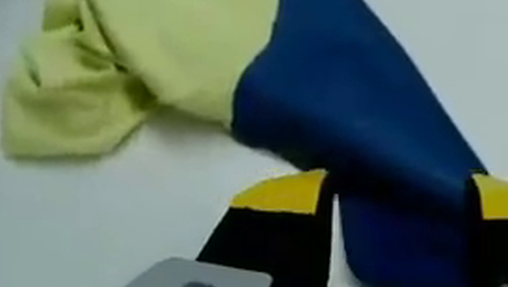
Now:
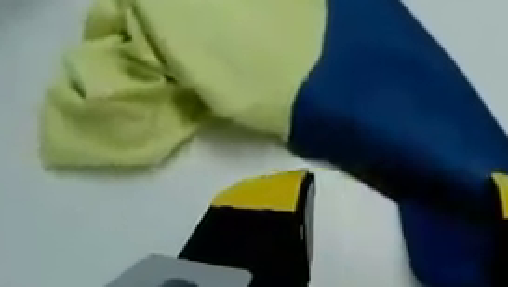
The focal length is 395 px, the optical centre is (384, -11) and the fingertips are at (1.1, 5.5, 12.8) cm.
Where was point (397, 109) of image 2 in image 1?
[341, 97]
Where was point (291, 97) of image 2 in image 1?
[233, 84]
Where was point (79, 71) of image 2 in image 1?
[36, 61]
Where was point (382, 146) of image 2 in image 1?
[329, 137]
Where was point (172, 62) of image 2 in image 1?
[121, 51]
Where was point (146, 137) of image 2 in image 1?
[98, 125]
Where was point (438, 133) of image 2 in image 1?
[388, 125]
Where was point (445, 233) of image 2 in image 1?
[394, 230]
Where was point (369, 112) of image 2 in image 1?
[317, 102]
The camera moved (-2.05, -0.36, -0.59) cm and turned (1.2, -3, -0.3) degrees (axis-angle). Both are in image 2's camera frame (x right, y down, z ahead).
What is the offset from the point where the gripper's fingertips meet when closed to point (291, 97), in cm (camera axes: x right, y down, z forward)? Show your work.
In image 1: (233, 84)
Lens distortion: too large to triangulate
Depth ≈ 21.5 cm
Right of the camera ≈ -5.3 cm
Down from the camera ≈ 6.2 cm
From the fingertips = (right, down, depth) - fingertips = (-5.3, 6.2, 21.5) - (1.1, 5.5, 12.8) = (-6.4, 0.7, 8.7) cm
Would closing now pinch that exact spot? no
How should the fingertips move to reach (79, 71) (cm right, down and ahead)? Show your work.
In image 1: (36, 61)
Lens distortion: too large to triangulate
Depth ≈ 20.3 cm
Right of the camera ≈ -20.5 cm
Down from the camera ≈ 5.5 cm
From the fingertips = (right, down, depth) - fingertips = (-20.5, 5.5, 20.3) - (1.1, 5.5, 12.8) = (-21.6, 0.0, 7.5) cm
Would closing now pinch that exact spot? no
